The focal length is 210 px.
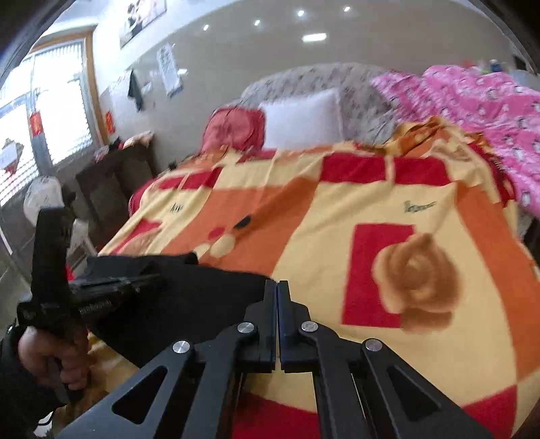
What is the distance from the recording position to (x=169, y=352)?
6.1 centimetres

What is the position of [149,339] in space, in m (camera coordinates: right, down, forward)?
(-0.114, 0.098, 0.146)

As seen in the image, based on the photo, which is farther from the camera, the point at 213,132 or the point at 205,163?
the point at 213,132

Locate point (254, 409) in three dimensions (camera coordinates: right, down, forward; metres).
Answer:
(-0.015, 0.133, 0.114)

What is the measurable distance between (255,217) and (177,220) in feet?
0.616

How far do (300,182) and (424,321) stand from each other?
28.6 centimetres

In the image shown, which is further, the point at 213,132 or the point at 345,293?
the point at 213,132

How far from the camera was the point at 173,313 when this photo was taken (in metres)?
0.169

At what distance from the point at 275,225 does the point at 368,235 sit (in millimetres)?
135

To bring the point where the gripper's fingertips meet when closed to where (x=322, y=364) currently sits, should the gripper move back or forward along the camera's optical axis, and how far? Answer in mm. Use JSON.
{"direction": "back", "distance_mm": 71}

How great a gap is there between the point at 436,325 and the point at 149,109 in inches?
88.32

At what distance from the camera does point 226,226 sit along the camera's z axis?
339mm

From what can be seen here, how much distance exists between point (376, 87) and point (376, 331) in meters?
0.998

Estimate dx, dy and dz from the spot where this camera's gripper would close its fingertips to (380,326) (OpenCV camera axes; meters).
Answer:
(0.091, 0.045, 0.020)

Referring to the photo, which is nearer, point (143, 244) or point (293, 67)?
point (143, 244)

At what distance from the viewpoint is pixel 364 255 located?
22.4 cm

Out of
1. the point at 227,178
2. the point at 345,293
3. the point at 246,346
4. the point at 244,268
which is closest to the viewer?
the point at 246,346

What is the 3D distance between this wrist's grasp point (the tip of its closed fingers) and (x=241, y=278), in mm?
69

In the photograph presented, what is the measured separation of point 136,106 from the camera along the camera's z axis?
142.0cm

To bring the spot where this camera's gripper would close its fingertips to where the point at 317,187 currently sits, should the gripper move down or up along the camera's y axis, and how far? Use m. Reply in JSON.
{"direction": "up", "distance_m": 0.114}

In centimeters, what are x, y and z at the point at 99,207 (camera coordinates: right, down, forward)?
(-165.1, -23.2, 144.3)

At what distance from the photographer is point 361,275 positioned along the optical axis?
7.94 inches

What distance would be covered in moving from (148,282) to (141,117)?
212.3 centimetres

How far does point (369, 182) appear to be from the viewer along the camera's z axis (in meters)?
0.324

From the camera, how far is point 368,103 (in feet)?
2.544

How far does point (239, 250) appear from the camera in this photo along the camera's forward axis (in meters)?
0.281

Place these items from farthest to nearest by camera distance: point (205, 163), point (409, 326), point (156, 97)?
point (156, 97) → point (205, 163) → point (409, 326)
